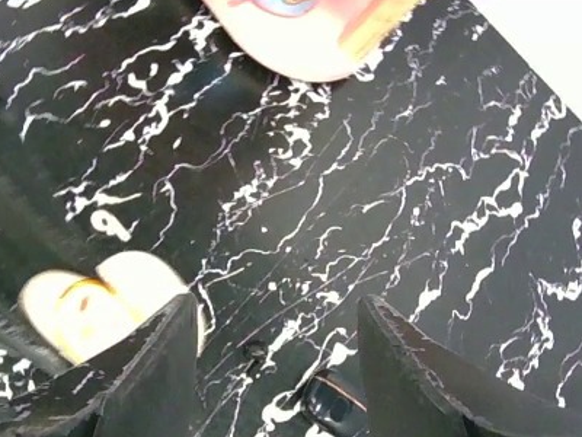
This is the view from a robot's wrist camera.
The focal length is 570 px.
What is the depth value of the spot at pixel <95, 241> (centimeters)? 42.4 centimetres
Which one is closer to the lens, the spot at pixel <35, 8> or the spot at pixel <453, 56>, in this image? the spot at pixel <35, 8>
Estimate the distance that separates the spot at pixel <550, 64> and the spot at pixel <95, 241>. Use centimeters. 56.4 centimetres
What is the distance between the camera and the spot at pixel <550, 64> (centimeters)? 68.8 centimetres
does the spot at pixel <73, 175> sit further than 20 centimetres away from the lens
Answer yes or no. yes
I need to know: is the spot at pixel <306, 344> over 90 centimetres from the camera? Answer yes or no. no
